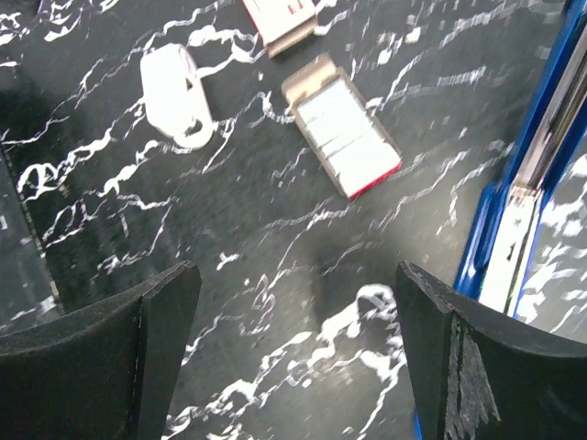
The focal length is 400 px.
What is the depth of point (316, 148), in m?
0.246
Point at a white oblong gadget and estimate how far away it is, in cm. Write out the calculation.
Location: (175, 98)
Edge pixels: (158, 48), (189, 148)
Span in pixels = √((189 - 158)² + (148 - 48)²) = 105 px
True span ≈ 6.5 cm
Distance from the camera = focal length × true span / span in pixels = 400 × 6.5 / 105 = 24.8 cm
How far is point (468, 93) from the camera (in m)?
0.234
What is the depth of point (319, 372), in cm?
23.8
